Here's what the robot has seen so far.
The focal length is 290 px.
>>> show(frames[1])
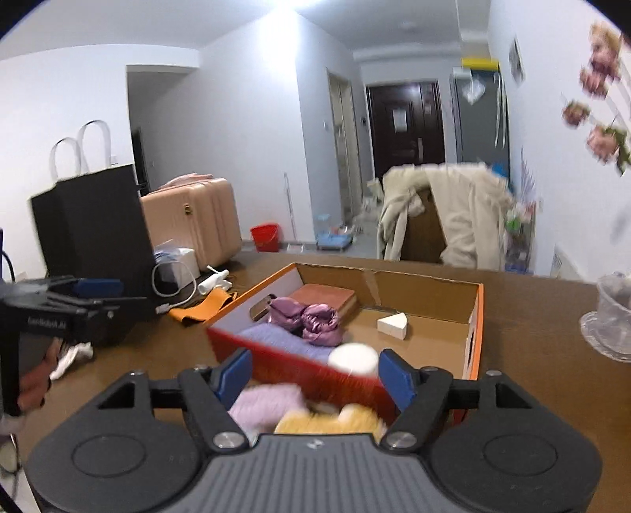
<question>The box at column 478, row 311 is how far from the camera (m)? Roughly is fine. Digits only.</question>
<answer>0.32</answer>
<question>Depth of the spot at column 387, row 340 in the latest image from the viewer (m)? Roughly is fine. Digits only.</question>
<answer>0.41</answer>
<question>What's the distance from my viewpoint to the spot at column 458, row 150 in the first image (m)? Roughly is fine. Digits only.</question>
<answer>2.44</answer>
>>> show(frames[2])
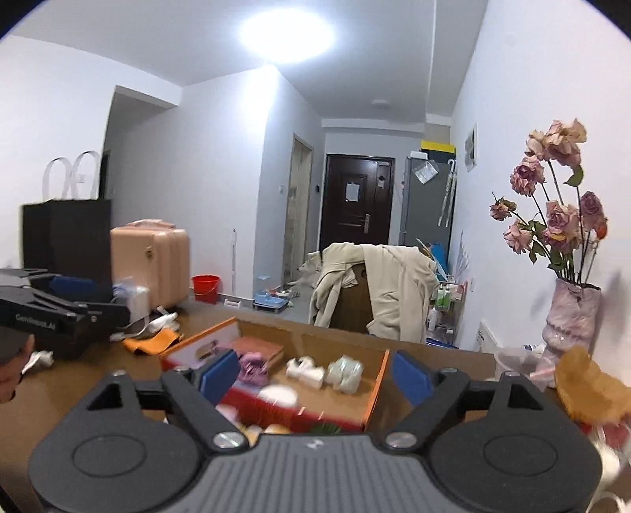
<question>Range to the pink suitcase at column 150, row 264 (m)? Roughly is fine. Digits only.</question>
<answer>0.71</answer>
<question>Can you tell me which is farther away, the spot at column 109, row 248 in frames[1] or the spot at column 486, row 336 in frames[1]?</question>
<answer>spot at column 109, row 248 in frames[1]</answer>
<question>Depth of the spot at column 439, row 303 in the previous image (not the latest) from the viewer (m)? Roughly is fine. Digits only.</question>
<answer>0.43</answer>
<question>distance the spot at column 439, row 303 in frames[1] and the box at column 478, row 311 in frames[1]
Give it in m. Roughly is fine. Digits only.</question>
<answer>0.11</answer>
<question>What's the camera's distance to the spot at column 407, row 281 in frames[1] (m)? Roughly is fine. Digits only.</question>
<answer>0.44</answer>
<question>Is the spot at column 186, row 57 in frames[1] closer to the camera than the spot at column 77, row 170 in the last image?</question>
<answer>no</answer>
